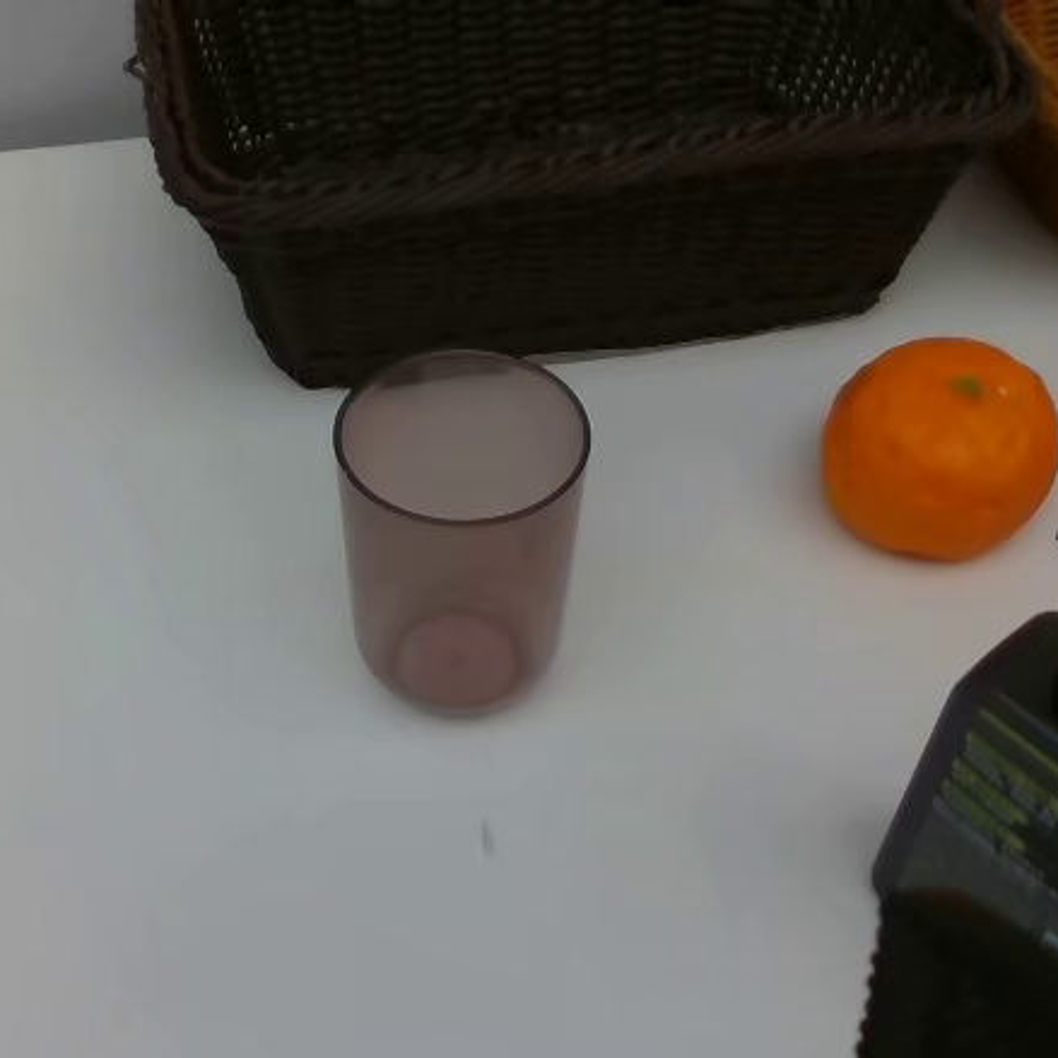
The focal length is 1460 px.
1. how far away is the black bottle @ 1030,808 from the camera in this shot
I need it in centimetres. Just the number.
34.0
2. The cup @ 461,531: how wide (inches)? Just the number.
2.5
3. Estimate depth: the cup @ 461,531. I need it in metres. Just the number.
0.377
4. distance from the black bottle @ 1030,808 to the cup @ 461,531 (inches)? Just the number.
5.8
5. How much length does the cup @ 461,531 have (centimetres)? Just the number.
11.1
